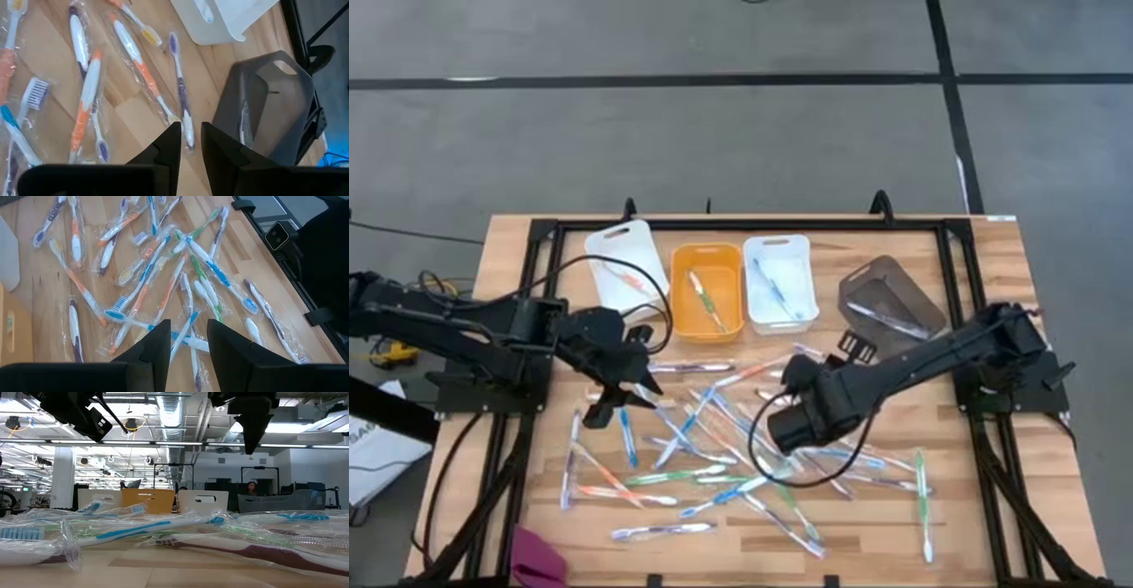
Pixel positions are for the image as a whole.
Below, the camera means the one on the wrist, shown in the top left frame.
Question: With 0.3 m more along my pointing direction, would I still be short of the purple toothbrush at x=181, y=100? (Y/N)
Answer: N.

